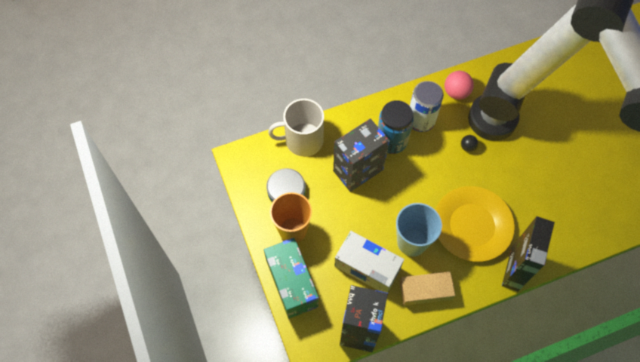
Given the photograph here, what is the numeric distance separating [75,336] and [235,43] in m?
1.19

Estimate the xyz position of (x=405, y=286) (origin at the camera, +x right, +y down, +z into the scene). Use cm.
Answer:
(17.5, 21.5, 142.0)

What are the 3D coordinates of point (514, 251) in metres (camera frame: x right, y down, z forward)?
(0.402, 0.146, 1.438)

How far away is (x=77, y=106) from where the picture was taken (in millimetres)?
2515

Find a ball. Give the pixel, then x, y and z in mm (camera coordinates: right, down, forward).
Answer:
[469,143], at (334, -83, 1550)

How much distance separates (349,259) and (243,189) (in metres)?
0.30

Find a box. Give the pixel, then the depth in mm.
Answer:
(426,288), 1418 mm

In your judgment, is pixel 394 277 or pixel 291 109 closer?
pixel 394 277

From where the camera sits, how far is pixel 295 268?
138.8 cm

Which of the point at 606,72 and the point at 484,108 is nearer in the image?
the point at 484,108

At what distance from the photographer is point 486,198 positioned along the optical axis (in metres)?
1.52

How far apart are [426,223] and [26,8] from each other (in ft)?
6.52

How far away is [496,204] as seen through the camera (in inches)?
59.75

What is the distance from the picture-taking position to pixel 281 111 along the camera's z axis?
8.230ft

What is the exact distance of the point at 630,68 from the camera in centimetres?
115.6

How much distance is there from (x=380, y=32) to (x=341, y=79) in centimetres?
25.9

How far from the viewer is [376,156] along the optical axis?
1462 millimetres

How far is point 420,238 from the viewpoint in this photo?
58.82 inches
